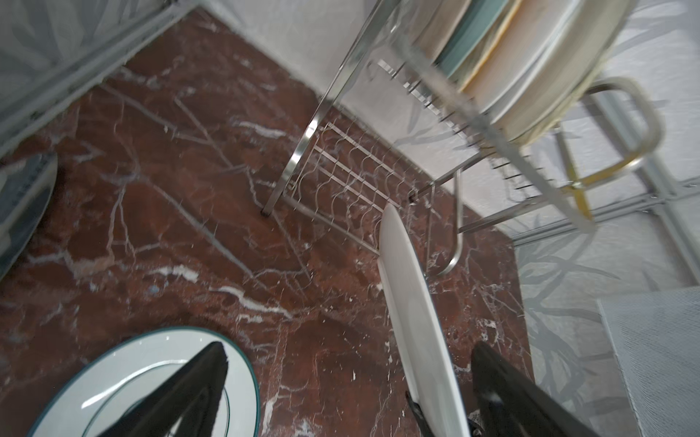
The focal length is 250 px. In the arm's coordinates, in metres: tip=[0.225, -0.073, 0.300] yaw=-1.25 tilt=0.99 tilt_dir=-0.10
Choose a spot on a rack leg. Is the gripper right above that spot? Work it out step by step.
Rack leg: at (377, 20)
Going straight down, the gripper lands at: (225, 338)
Offset right in the picture ≈ 0.043 m
Offset up in the picture ≈ 0.254 m
Picture right, in the arm's axes = (cos(yaw), sin(yaw)) = (cos(-1.25), sin(-1.25)) = (0.315, -0.949)
Picture up, in the arm's axes = (-sin(yaw), cos(yaw)) = (0.949, 0.315)
Move = offset right × picture right + offset up × picture up = 0.043 × (0.315, -0.949) + 0.254 × (0.949, 0.315) = (0.255, 0.039) m
Target = tip + move = (0.225, -0.073) + (0.255, 0.039) = (0.480, -0.034) m
Distance to move = √(0.255² + 0.039²) = 0.258 m
Lined up (within 0.02 m)? 0.258 ≥ 0.02, so no
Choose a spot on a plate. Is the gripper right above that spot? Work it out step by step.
Plate: at (110, 386)
Going straight down, the gripper lands at: (225, 338)
Offset right in the picture ≈ -0.104 m
Offset up in the picture ≈ -0.040 m
Picture right, in the arm's axes = (cos(yaw), sin(yaw)) = (cos(-1.25), sin(-1.25)) = (0.315, -0.949)
Picture up, in the arm's axes = (-sin(yaw), cos(yaw)) = (0.949, 0.315)
Move = offset right × picture right + offset up × picture up = -0.104 × (0.315, -0.949) + (-0.040) × (0.949, 0.315) = (-0.071, 0.086) m
Target = tip + move = (0.225, -0.073) + (-0.071, 0.086) = (0.154, 0.013) m
Distance to move = √((-0.071)² + 0.086²) = 0.112 m
Lined up (within 0.02 m)? 0.112 ≥ 0.02, so no
